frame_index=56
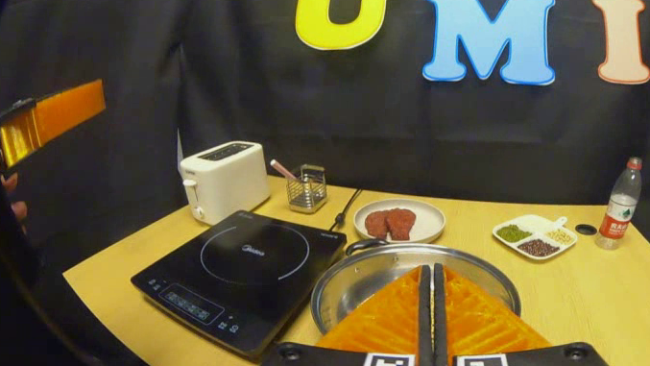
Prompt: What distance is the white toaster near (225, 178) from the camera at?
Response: 68.0 cm.

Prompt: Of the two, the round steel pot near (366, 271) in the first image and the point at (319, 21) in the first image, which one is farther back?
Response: Looks like the point at (319, 21) in the first image.

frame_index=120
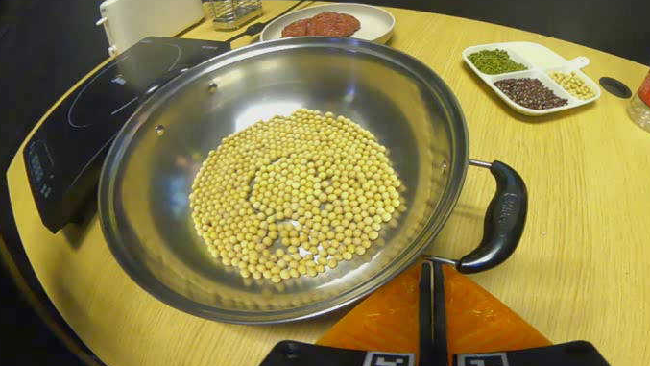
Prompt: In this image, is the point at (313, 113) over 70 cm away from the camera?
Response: no

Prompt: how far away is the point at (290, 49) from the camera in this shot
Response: Around 28.2 cm.

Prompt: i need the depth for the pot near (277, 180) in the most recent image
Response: It's roughly 26.1 cm from the lens.

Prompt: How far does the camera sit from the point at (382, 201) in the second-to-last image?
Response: Somewhere near 76.2 cm.

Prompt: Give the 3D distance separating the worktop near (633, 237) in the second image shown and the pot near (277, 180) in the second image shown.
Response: roughly 31.0 cm

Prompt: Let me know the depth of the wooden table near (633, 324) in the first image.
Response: Roughly 24.3 cm.

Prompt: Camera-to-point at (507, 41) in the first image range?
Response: I'd say 60.9 cm.

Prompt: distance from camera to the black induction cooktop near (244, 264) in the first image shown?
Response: It's roughly 48.6 cm from the lens.

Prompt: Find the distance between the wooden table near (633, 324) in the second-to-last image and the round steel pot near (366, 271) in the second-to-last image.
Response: 44.2 cm or so.

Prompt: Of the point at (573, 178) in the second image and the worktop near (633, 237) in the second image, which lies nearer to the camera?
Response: It's the worktop near (633, 237) in the second image.

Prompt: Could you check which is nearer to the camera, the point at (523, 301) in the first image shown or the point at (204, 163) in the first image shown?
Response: The point at (523, 301) in the first image shown is the nearer one.

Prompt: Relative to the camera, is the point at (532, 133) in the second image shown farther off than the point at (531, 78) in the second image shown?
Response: no

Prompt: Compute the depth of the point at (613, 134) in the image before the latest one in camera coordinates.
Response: Around 54.8 cm.

